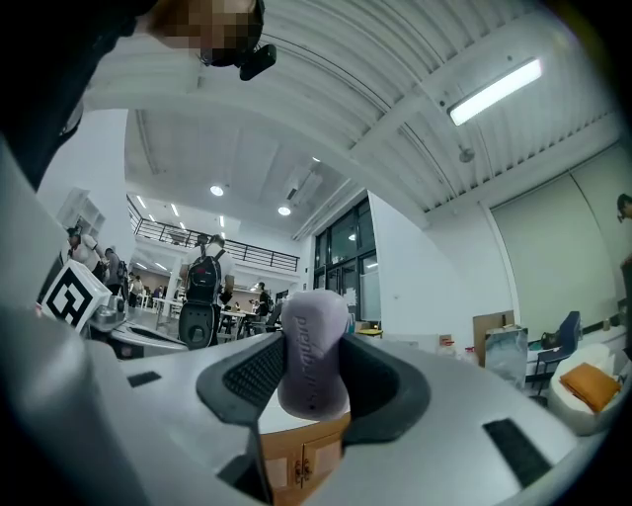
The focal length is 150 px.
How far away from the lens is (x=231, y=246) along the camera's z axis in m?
5.592

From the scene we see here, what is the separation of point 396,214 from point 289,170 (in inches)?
139.57

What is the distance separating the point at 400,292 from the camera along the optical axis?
256.7cm

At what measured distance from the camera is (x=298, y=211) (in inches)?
240.68

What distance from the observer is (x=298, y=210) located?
236.00 inches

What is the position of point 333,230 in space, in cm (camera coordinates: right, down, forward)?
(61.0, -113.1, 569.6)

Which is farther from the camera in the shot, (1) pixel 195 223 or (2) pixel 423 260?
(1) pixel 195 223

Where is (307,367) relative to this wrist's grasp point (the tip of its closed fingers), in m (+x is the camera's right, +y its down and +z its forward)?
(0.001, 0.015, -0.023)

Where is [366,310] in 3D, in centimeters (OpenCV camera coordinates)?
(122.7, 126.2, 352.2)

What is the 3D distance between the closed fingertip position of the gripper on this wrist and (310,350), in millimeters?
21

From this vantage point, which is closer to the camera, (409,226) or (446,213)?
(446,213)

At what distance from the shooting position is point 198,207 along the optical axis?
5096mm

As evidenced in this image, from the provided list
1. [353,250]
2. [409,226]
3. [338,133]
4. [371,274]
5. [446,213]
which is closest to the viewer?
[338,133]

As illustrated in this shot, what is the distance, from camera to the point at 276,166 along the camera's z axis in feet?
13.943

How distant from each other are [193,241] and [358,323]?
653.3 cm

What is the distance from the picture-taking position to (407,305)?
238.0 centimetres

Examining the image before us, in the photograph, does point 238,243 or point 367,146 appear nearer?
point 367,146

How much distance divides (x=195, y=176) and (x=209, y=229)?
2.241 metres

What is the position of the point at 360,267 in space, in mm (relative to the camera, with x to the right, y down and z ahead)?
(1195, 201, 4026)

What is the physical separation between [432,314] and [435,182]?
2.016 m

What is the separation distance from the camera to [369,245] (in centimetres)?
379.4

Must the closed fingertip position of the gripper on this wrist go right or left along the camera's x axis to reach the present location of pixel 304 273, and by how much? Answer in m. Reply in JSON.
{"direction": "left", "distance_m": 0.530}

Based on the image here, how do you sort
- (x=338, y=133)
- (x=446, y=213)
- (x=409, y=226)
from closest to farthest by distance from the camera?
1. (x=338, y=133)
2. (x=446, y=213)
3. (x=409, y=226)

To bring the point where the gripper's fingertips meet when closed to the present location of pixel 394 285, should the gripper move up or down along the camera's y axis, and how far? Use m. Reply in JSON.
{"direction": "down", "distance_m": 0.436}

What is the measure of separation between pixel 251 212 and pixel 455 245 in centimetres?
663.1

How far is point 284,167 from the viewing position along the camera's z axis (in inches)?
168.71

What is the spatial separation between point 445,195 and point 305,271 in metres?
5.214
